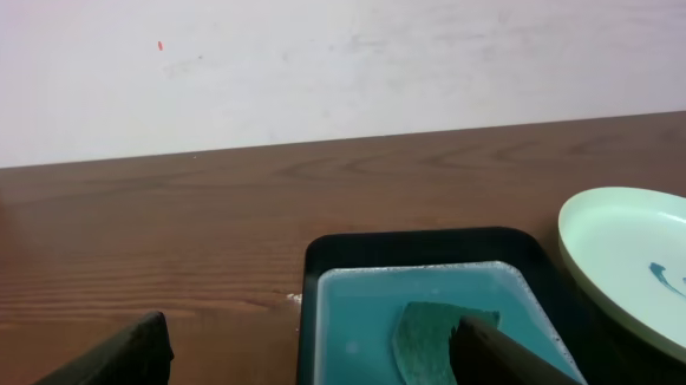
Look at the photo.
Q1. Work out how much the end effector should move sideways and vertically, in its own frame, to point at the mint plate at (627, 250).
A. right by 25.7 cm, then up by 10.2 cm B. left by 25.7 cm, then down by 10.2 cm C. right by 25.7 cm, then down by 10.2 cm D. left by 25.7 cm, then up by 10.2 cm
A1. C

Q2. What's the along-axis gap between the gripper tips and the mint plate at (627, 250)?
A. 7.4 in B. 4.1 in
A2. A

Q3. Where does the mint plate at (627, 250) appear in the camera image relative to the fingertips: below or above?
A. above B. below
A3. A

